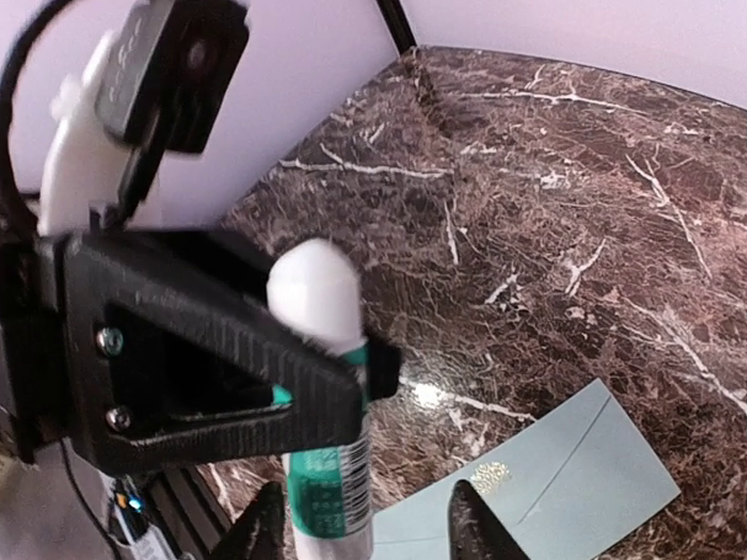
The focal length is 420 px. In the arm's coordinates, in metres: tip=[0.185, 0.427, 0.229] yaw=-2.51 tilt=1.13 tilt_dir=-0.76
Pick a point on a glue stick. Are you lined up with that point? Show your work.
Glue stick: pixel (331, 492)
Going straight down, the gripper lands at: (370, 501)
Offset right in the picture ≈ -0.007 m
Offset up in the picture ≈ 0.002 m
Picture right, in the arm's axes = (cos(yaw), sin(yaw)) = (cos(-2.51), sin(-2.51)) = (-0.807, -0.590)
Picture up, in the arm's axes = (-sin(yaw), cos(yaw)) = (0.590, -0.807)
Move = offset right × picture right + offset up × picture up = -0.007 × (-0.807, -0.590) + 0.002 × (0.590, -0.807) = (0.007, 0.003) m
New position = tip + move = (0.185, 0.427) + (0.007, 0.003) = (0.192, 0.430) m
Length of the move = √(0.007² + 0.003²) = 0.008 m
Lined up (within 0.02 m)? 0.008 < 0.02, so yes
